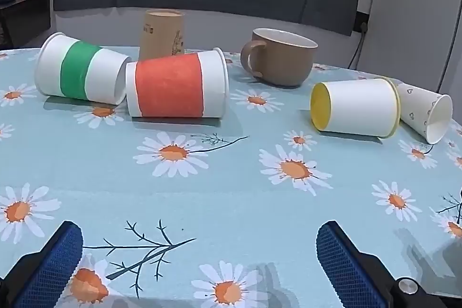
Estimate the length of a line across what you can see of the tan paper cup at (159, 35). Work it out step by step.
Actual span ≈ 5.4 cm
Edge pixels: (140, 35), (183, 35)
Span in pixels = 183 - 140 = 43 px
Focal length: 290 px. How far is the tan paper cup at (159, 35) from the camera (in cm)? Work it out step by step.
Depth = focal length * actual span / span in pixels = 290 * 5.4 / 43 = 36.4 cm
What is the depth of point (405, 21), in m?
0.794
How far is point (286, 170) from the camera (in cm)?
24.0
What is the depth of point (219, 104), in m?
0.266
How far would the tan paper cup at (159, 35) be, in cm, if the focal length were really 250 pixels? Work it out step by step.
Depth = focal length * actual span / span in pixels = 250 * 5.4 / 43 = 31.4 cm
